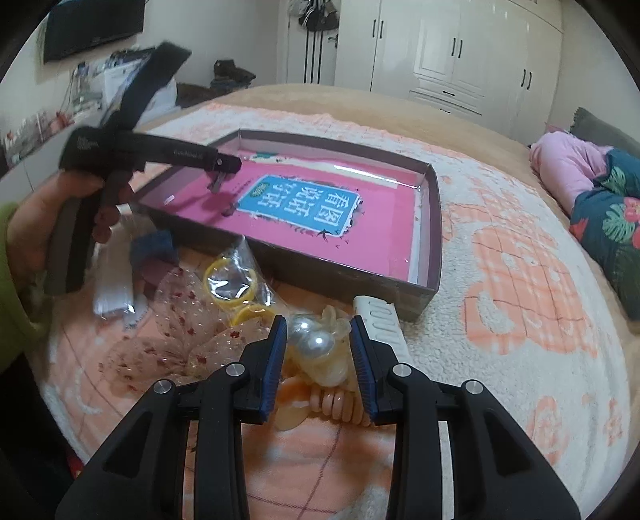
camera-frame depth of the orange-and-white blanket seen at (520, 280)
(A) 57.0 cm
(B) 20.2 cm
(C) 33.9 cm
(B)
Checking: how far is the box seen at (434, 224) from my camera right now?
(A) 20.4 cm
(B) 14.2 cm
(A)
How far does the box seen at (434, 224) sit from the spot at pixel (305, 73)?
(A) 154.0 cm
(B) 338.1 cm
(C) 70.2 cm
(B)
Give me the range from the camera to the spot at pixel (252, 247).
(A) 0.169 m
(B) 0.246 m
(A)
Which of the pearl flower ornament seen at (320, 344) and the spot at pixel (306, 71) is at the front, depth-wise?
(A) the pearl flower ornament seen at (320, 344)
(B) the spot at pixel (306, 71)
(A)
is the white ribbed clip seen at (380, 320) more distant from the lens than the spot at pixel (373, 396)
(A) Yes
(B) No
(A)
